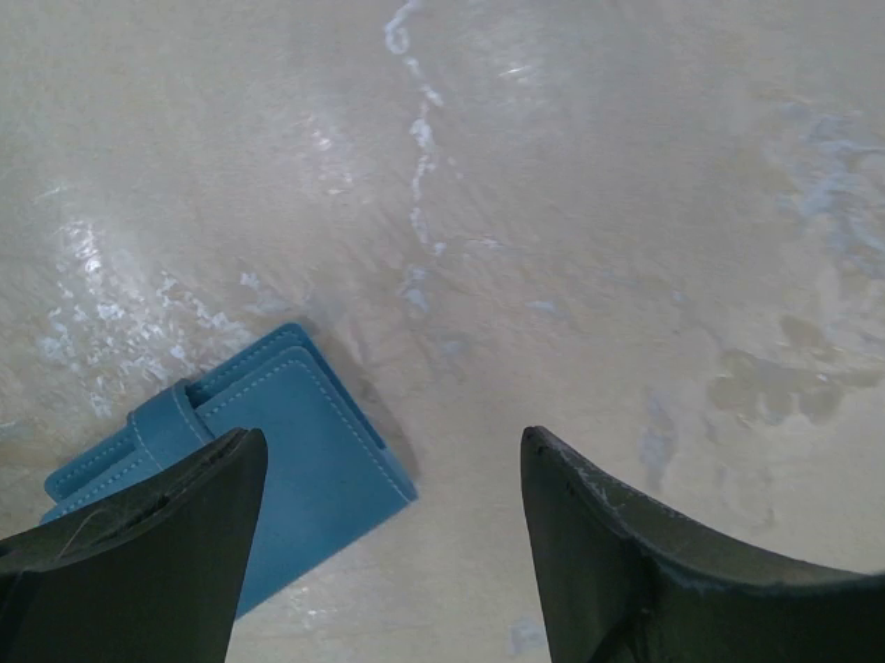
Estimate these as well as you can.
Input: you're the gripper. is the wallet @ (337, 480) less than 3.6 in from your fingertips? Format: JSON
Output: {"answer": true}
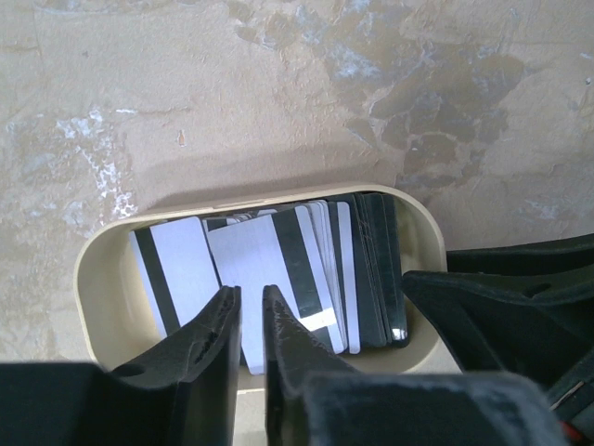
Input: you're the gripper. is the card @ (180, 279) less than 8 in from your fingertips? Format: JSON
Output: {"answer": true}
